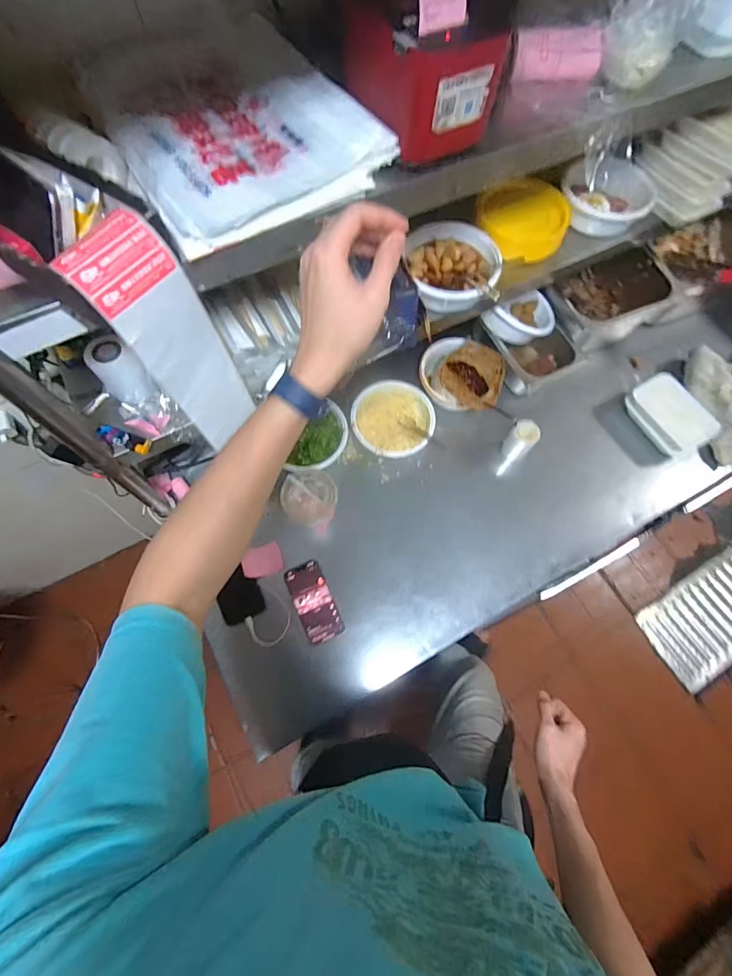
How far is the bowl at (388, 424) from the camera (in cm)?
88.9
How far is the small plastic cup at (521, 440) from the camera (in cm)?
86.7
